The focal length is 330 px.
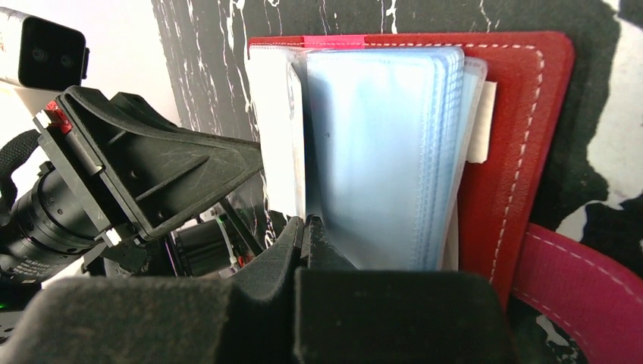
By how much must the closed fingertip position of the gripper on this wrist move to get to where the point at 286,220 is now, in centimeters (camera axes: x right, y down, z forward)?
(-1.6, 0.6, 7.7)

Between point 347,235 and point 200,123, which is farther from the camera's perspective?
point 200,123

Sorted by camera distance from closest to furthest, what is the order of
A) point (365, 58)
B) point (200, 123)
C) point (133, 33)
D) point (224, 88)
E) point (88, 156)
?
point (365, 58) → point (88, 156) → point (224, 88) → point (200, 123) → point (133, 33)

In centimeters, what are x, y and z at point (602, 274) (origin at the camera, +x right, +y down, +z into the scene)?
(5.5, 1.7, 6.4)

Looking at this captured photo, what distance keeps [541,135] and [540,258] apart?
2.8 centimetres

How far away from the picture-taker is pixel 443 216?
85 millimetres

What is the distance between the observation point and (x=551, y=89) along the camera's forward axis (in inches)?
2.48

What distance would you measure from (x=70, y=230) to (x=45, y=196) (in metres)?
0.026

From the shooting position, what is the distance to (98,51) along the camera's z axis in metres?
0.504

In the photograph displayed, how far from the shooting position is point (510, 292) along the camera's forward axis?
0.083m

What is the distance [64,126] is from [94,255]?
19.2 centimetres

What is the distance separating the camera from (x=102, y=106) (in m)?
0.193

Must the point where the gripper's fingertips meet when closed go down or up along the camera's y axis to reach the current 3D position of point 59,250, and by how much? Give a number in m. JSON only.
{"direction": "down", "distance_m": 0.027}

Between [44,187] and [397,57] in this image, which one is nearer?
[397,57]

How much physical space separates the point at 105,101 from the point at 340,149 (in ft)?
0.563

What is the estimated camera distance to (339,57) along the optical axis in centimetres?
9.9

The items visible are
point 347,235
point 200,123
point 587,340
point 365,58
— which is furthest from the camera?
point 200,123

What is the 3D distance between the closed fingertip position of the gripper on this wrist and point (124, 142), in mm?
130

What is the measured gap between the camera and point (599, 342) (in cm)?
6.7

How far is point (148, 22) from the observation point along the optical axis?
0.523 meters

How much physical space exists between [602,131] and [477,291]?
5.0 cm

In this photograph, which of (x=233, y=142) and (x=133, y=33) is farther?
(x=133, y=33)

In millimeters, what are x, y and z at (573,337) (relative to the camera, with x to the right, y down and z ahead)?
(56, 34, 73)

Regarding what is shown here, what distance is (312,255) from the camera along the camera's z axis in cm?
9.3

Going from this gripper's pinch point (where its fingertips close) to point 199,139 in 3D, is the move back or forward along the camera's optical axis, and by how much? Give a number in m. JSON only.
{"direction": "forward", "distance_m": 0.047}

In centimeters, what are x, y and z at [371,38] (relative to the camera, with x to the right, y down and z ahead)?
(1.5, -4.6, 10.3)
